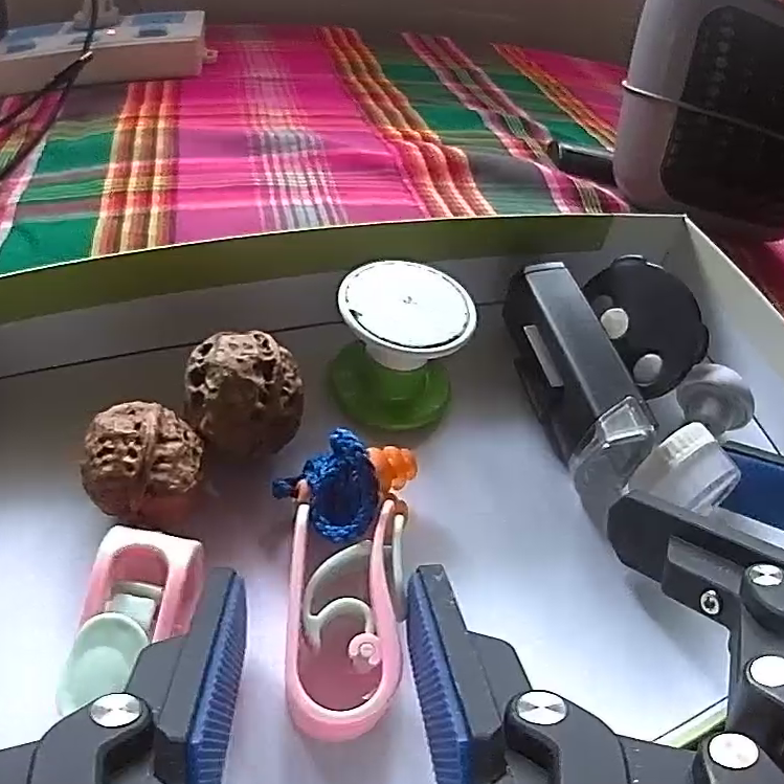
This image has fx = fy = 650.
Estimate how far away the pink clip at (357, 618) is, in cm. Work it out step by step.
True size: about 2.0 cm
Edges: (287, 618), (397, 619)
Size in pixels = sqrt((397 - 287)^2 + (619 - 618)^2) = 110 px
Distance from the camera = focal length * true size / size in pixels = 650 * 2.0 / 110 = 11.8 cm
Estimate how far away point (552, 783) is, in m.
0.07
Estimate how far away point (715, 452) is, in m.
0.14
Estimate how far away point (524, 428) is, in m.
0.17
